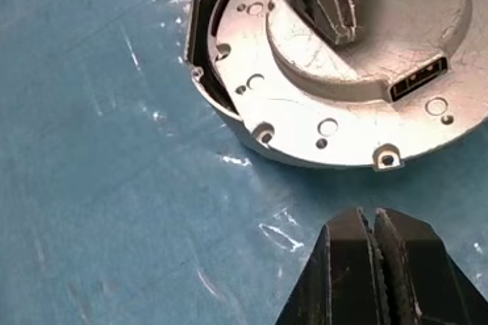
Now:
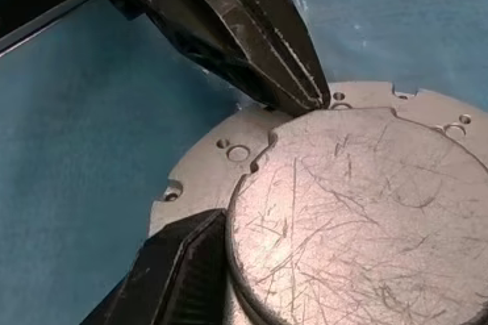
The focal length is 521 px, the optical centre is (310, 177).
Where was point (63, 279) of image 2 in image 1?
[163, 130]
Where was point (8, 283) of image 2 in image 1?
[128, 148]
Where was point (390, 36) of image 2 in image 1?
out of view
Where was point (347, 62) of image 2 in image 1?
out of view
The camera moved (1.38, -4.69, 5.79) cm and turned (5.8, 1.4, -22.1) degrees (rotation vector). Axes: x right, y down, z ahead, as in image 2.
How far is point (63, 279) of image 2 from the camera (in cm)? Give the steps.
Match in image 1: (163, 130)
Lens distortion: small
Without the rotation = (163, 130) rotated by (-5.8, -1.4, 22.1) degrees = (169, 127)
Parallax in y = 127 - 279 = -152 px
Pixels from centre = 127 - 177 = -50 px
Depth = (focal length * move down - pixels from centre * move ahead) / parallax = (521 * (-4.69) - (-50) * 5.79) / (-152) = (-2443.49 - (-289.5)) / (-152) = -2153.99 / (-152) = 14.2 cm
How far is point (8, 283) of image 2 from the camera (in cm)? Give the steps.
Match in image 1: (128, 148)
Lens distortion: small
Without the rotation = (128, 148) rotated by (-5.8, -1.4, 22.1) degrees = (130, 131)
Parallax in y = 131 - 283 = -152 px
Pixels from centre = 131 - 177 = -46 px
Depth = (focal length * move down - pixels from centre * move ahead) / parallax = (521 * (-4.69) - (-46) * 5.79) / (-152) = (-2443.49 - (-266.34)) / (-152) = -2177.15 / (-152) = 14.3 cm
